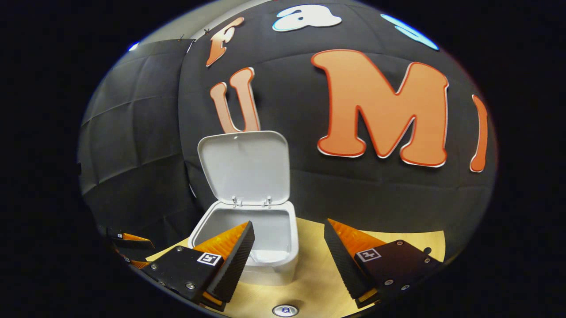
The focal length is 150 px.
(1) Camera-to-point at [319, 138] range? No need to be exact. Use a full sentence.
Solution: The point at [319, 138] has a depth from the camera of 0.35 m.
(2) Is the point at [311, 190] at less than 0.27 m from the camera? (yes/no)
Solution: no
(3) Based on this photo, what's the distance between the point at [193, 84] and the point at [319, 138]? No need to be exact. Use a full sentence.
Solution: The segment joining the point at [193, 84] and the point at [319, 138] has a length of 0.61 m.
(4) How much distance separates the camera from the point at [193, 83]? No need to be exact. Use a full sentence.
Solution: Relative to the camera, the point at [193, 83] sits at a depth of 0.45 m.
(5) The point at [320, 183] to the point at [318, 62], how far? No need to be exact. Use a full sentence.
Solution: The real-world distance between the point at [320, 183] and the point at [318, 62] is approximately 0.38 m.
(6) Depth to the point at [320, 183], please. No need to be exact. Tell me briefly.
Solution: The point at [320, 183] is at a depth of 0.42 m.
(7) Distance of the point at [318, 172] relative to the point at [311, 190]? No need to be exact. Use a full sentence.
Solution: The point at [311, 190] and the point at [318, 172] are 0.08 m apart.
(8) Compare the depth of the point at [318, 62] and the point at [193, 84]. Which is farther? Use a full sentence.
Solution: Of the point at [318, 62] and the point at [193, 84], the one sitting further away is the point at [193, 84].
